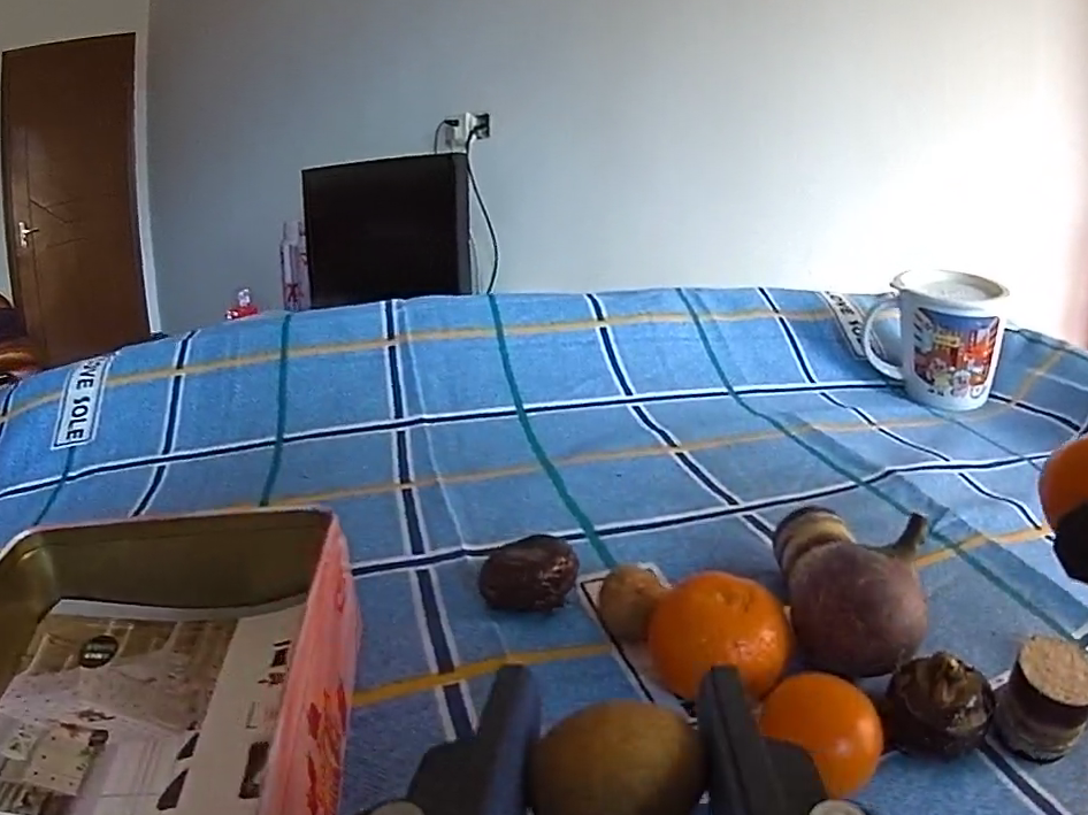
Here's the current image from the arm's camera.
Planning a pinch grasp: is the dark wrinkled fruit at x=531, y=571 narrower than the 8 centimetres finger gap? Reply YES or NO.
YES.
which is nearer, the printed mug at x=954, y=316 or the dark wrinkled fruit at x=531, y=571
The dark wrinkled fruit.
